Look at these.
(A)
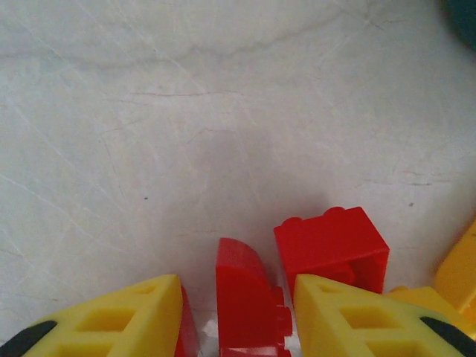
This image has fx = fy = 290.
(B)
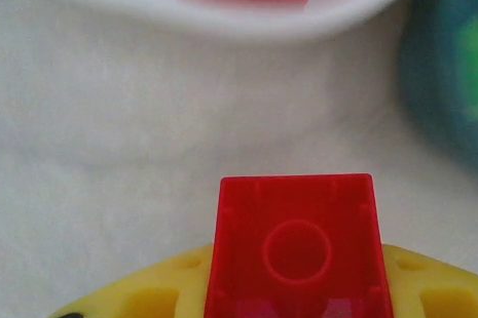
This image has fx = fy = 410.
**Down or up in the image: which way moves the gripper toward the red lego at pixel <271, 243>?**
up

